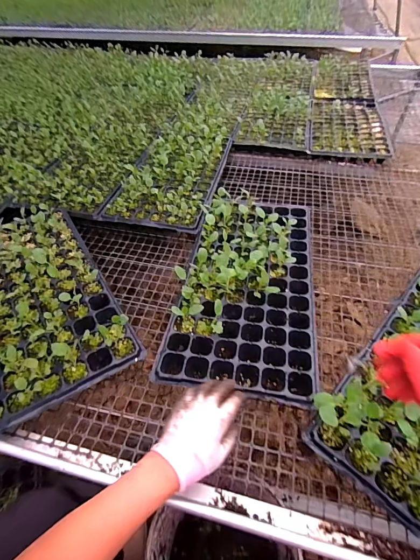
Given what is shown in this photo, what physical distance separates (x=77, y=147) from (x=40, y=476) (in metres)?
0.972

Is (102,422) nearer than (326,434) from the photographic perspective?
No

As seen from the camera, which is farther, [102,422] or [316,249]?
[316,249]

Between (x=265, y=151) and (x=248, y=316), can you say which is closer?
(x=248, y=316)

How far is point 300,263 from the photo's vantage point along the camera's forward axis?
683mm

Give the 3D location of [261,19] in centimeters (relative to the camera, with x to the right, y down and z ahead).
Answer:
(33.6, -170.3, 199.7)

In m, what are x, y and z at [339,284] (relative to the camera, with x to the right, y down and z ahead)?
(0.481, 0.015, 1.138)

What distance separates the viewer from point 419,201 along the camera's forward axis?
4.362 ft

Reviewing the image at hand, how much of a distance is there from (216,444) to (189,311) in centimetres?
23.5

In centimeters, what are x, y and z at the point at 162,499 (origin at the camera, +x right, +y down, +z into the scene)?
(-5.6, 25.8, 35.9)

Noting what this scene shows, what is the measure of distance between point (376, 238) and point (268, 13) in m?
1.848

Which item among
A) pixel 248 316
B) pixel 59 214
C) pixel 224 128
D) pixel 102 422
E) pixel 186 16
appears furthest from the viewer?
pixel 186 16

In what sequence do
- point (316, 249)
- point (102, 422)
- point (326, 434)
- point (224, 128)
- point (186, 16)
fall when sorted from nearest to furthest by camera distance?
point (326, 434) < point (102, 422) < point (224, 128) < point (316, 249) < point (186, 16)

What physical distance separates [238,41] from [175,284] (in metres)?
1.881

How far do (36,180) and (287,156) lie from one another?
31.86 inches

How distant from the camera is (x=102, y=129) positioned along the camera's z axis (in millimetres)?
1085

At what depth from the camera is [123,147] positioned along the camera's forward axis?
1034mm

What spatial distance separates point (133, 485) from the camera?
0.361m

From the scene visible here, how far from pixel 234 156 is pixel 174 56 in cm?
94.5

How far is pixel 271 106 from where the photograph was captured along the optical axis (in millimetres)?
1210

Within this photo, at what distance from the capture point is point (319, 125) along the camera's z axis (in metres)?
1.147

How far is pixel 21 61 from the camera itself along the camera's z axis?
164.3cm

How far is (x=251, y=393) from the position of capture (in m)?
0.496
